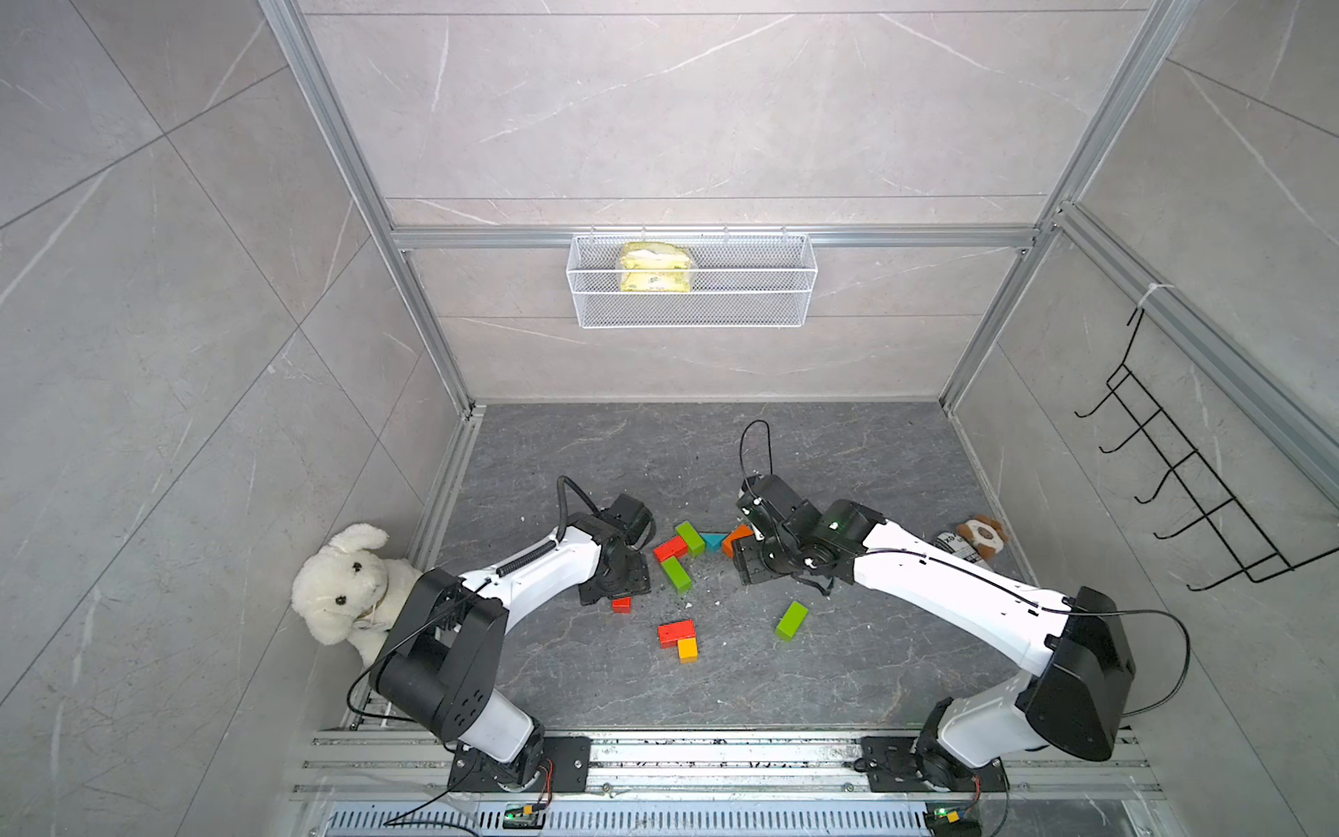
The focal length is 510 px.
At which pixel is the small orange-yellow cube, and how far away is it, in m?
(688, 650), 0.836 m
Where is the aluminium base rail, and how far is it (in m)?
(365, 784), 0.736 m
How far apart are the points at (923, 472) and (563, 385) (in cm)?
84.8
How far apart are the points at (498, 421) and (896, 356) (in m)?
0.941
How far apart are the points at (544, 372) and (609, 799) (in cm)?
86.3
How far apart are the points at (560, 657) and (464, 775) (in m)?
0.203
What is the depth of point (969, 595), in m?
0.474
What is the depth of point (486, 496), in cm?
106.6
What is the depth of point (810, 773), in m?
0.752
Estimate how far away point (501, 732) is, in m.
0.593
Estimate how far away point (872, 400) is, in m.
1.252
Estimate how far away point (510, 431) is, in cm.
118.2
